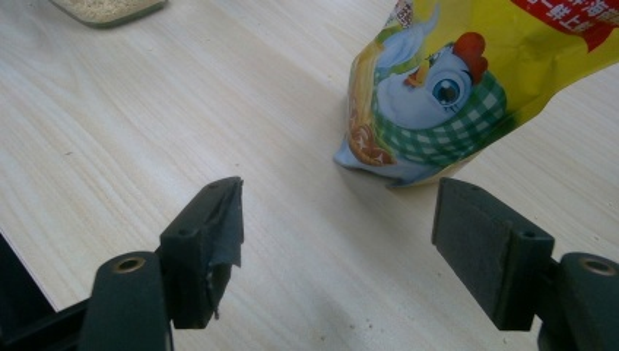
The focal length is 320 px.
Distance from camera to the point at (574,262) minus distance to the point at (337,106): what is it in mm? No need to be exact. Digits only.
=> -159
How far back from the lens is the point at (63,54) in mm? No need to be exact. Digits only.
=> 199
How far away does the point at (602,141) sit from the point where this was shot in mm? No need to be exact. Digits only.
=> 263
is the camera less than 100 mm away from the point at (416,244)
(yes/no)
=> no
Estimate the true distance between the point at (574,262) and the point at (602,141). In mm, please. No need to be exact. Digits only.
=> 281
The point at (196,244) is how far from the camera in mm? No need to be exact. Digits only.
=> 66
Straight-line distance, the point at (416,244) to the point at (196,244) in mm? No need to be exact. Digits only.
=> 139
